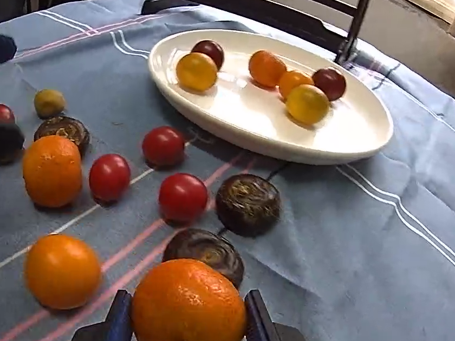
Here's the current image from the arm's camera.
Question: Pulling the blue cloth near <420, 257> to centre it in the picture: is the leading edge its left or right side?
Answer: left

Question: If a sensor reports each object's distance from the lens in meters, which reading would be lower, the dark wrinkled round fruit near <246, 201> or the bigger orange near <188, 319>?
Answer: the bigger orange

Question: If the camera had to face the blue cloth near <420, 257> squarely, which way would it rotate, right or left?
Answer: right

